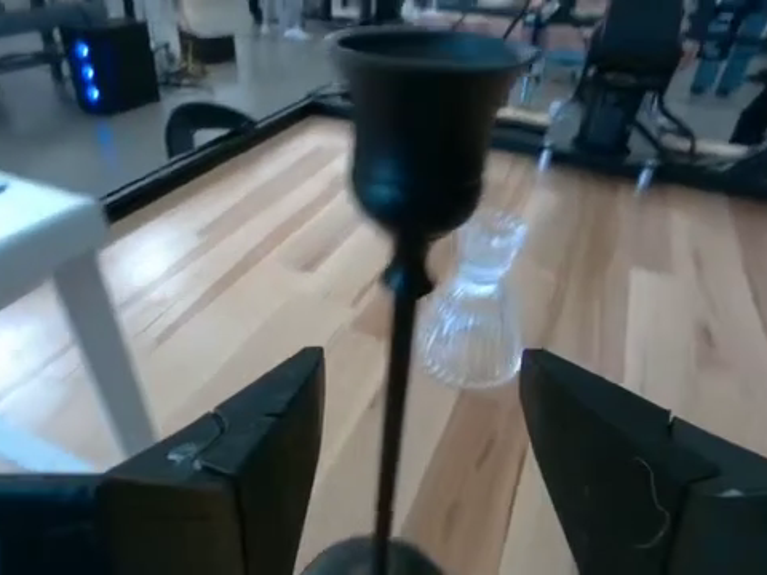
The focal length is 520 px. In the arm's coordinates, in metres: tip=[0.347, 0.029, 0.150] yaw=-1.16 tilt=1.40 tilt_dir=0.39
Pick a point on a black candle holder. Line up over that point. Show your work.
Black candle holder: pixel (416, 144)
Spot straight below the gripper: (426, 381)
Gap right in the image: about -0.010 m
Gap up in the image: about -0.008 m (measured parallel to the ground, though from here the point appears above the landing spot)
Image right, in the arm's axes = (cos(yaw), sin(yaw)) = (cos(-1.16), sin(-1.16)) = (0.399, -0.917)
Image up, in the arm's axes = (-sin(yaw), cos(yaw)) = (0.917, 0.399)
Move = gap right * image right + gap up * image up = -0.010 * (0.399, -0.917) + (-0.008) * (0.917, 0.399) = (-0.011, 0.006) m
New position = tip + move = (0.347, 0.029) + (-0.011, 0.006) = (0.336, 0.035) m
Distance to move = sqrt((-0.011)^2 + 0.006^2) = 0.013 m
Lined up before moving (within 0.02 m)? 0.013 < 0.02, so yes
